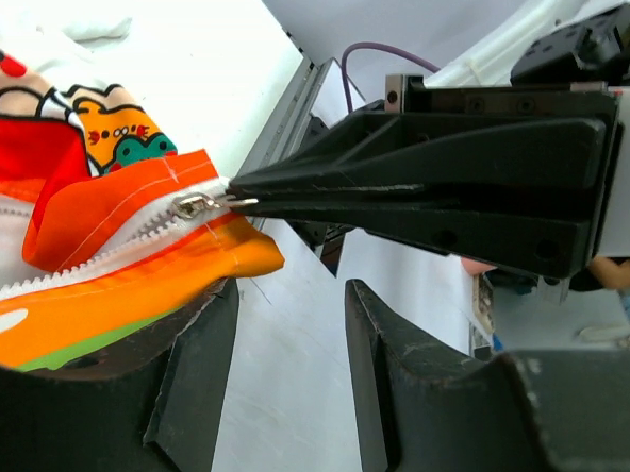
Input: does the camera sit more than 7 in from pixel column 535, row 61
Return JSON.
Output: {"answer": true}
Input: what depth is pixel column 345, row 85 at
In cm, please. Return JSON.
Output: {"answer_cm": 69.9}
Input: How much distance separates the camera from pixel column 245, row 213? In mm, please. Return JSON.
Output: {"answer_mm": 156}
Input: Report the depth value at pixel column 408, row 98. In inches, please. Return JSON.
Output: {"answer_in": 7.6}
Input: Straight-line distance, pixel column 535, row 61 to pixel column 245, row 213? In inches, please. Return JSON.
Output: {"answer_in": 8.0}
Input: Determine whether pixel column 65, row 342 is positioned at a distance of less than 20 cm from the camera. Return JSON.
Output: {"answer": true}
